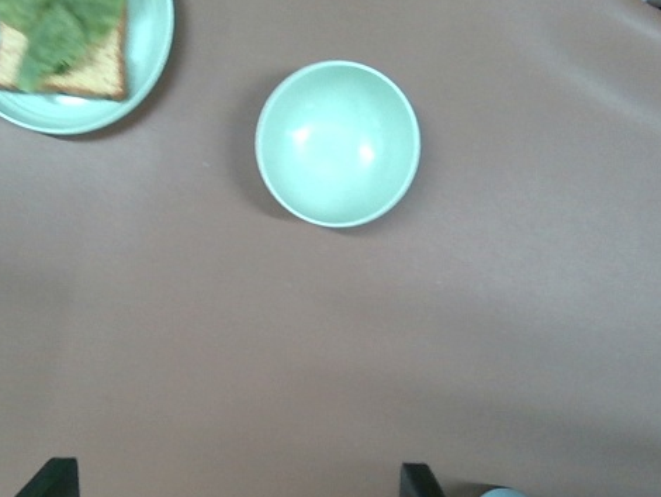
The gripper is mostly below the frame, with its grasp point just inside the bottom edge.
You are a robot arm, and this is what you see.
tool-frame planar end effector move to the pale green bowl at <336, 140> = right 2.6 inches / up 6.5 inches
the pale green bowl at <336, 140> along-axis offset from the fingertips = 13.7 inches
